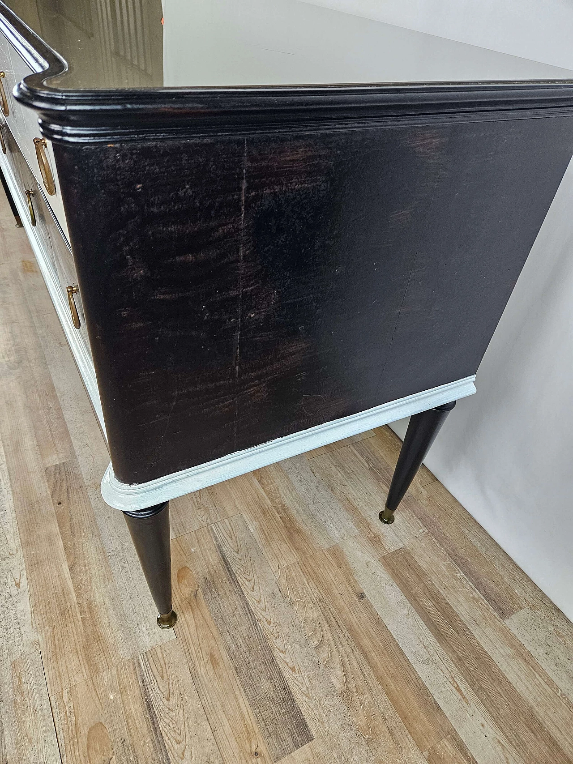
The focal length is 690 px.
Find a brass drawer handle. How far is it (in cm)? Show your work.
Position in the image: (44, 165)
Edges: (37, 138), (52, 195)
Span in pixels = sqrt((52 - 37)**2 + (195 - 138)**2) = 59 px
Physical span ~ 6.8 cm
Distance = focal length * physical span / span in pixels = 690 * 6.8 / 59 = 79.5 cm
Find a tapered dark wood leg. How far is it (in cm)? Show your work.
Position in the image: (154, 556)
Edges: (147, 509), (168, 628)
Span in pixels = sqrt((168 - 147)**2 + (628 - 509)**2) = 121 px
Physical span ~ 18.4 cm
Distance = focal length * physical span / span in pixels = 690 * 18.4 / 121 = 104.9 cm
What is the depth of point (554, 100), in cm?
86.4
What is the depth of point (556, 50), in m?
1.074
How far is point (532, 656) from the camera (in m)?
1.270
